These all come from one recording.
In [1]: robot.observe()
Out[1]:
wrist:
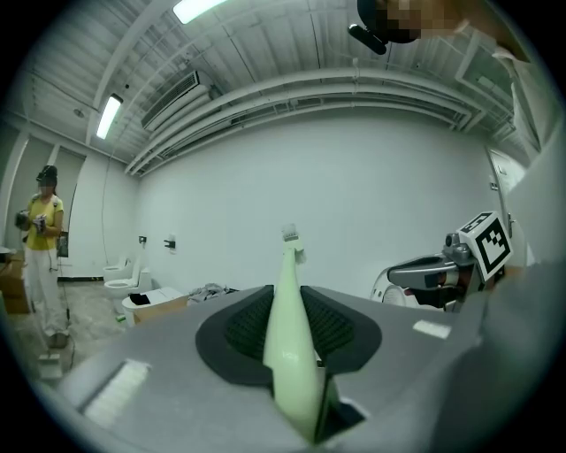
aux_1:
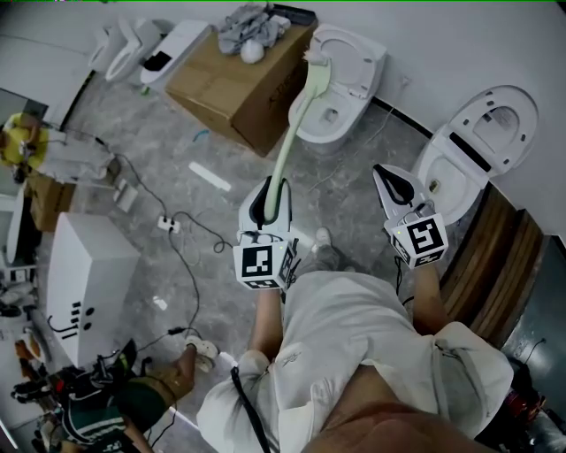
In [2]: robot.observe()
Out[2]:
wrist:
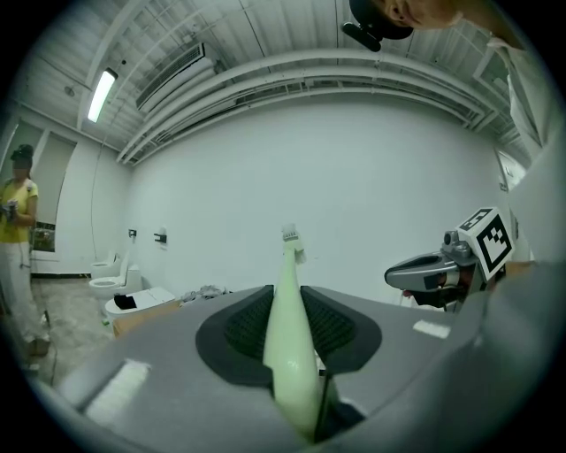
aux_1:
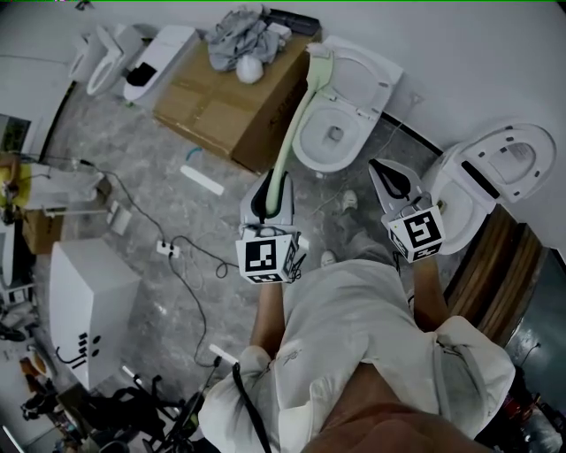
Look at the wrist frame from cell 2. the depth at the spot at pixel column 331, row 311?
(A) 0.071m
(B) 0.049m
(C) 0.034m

A

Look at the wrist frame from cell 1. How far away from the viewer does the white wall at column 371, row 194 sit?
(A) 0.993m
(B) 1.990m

A

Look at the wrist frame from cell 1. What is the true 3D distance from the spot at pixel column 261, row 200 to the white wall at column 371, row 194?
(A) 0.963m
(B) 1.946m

A

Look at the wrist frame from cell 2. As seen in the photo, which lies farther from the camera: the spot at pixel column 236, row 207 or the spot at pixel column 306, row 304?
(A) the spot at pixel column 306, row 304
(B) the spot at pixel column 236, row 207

B

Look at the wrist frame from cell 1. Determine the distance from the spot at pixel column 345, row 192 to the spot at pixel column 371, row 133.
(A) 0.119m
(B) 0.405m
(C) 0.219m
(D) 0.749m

D

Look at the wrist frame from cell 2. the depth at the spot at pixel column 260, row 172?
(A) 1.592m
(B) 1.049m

B

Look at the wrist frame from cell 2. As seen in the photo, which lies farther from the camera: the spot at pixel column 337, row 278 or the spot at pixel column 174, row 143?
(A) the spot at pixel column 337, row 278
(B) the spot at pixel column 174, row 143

B

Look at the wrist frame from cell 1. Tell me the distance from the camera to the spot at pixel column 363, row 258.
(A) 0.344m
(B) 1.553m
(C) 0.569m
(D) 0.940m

D

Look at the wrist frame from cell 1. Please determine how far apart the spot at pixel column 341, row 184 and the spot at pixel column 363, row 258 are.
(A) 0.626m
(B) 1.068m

A

